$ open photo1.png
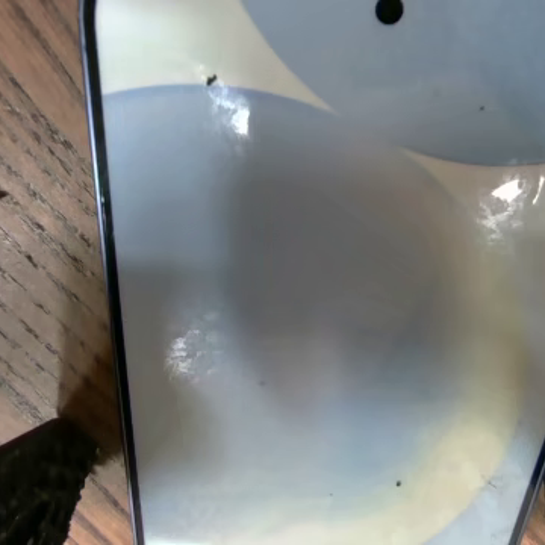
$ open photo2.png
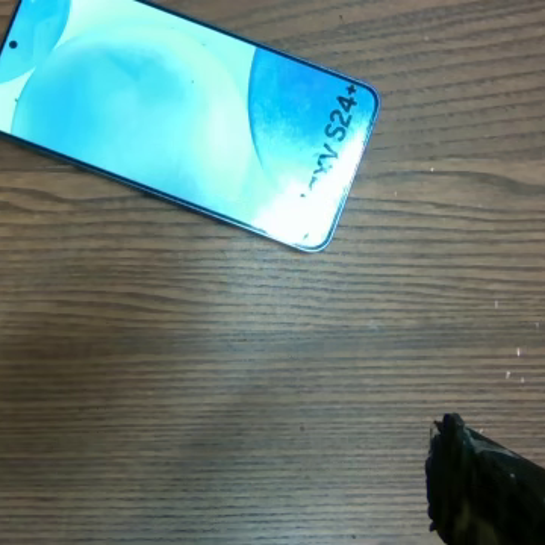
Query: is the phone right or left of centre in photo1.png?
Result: Right
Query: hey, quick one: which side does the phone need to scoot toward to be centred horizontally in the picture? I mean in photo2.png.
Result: Right
